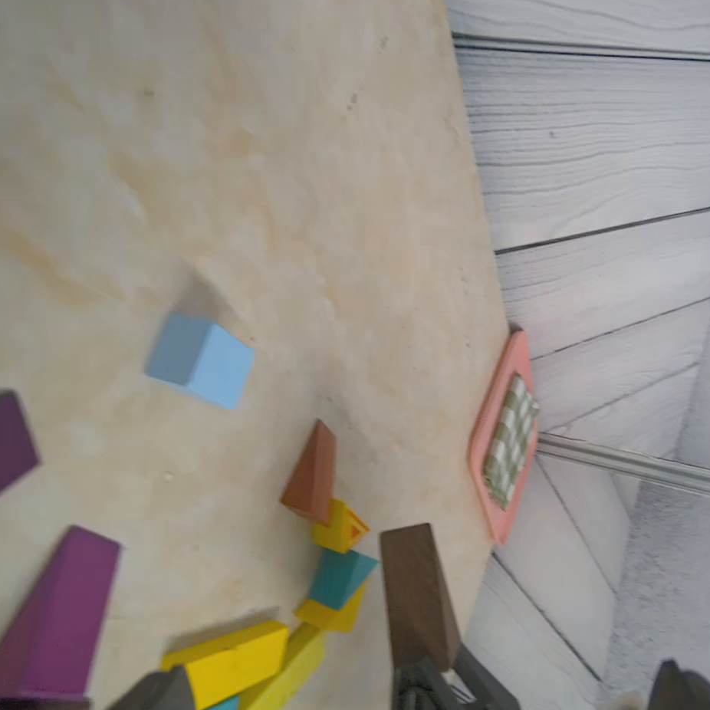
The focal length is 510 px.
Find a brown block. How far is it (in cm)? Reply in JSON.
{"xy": [417, 598], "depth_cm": 23.4}
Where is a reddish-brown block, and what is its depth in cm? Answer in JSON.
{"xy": [310, 486], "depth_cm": 33.8}
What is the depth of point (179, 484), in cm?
26.5
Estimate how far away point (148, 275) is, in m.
0.23
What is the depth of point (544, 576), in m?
0.88
